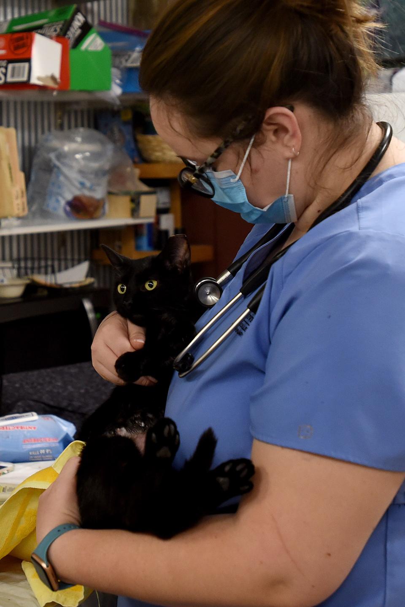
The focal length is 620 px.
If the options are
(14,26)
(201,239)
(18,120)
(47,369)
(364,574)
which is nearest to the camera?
(364,574)

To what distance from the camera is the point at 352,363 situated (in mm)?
620

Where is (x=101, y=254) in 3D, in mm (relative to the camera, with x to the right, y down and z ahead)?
(-590, -283, 3607)

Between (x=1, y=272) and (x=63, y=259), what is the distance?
872mm

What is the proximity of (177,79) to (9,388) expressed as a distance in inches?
52.6

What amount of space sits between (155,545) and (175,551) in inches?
1.2

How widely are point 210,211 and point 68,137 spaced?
107cm

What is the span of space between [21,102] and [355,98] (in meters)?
2.84

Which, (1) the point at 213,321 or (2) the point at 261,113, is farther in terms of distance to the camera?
(1) the point at 213,321

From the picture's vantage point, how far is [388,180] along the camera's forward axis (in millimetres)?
775

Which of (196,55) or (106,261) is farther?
(106,261)

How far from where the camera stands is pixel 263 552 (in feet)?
2.16

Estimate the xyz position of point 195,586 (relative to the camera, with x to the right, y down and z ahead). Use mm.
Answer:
(-8, 314, 688)

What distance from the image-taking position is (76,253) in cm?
368

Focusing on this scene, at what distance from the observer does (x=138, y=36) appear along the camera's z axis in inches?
119

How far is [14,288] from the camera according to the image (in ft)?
8.61

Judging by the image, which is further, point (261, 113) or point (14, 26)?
point (14, 26)

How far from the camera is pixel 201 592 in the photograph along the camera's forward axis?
69 centimetres

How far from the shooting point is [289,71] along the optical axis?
2.40ft

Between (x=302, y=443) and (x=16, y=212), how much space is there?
209cm

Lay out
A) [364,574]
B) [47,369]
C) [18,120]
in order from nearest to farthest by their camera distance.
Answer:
[364,574]
[47,369]
[18,120]

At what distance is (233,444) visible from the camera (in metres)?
0.80

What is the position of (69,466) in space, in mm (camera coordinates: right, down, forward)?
(-210, 258, 980)
